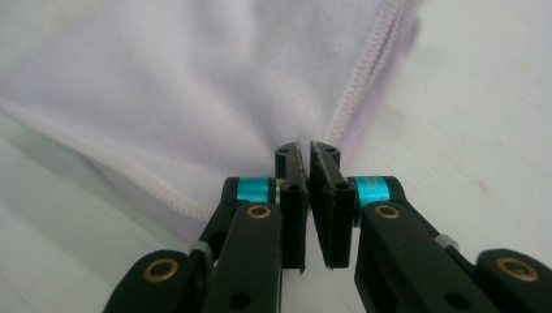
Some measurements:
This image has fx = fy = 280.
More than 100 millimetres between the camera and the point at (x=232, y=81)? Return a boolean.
true
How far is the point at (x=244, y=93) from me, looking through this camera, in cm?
18.4 centimetres
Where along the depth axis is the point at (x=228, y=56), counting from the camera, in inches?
7.8 inches
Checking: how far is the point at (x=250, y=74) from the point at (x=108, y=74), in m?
0.097 metres
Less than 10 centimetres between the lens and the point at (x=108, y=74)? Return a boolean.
false
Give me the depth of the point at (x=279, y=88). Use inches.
7.2 inches
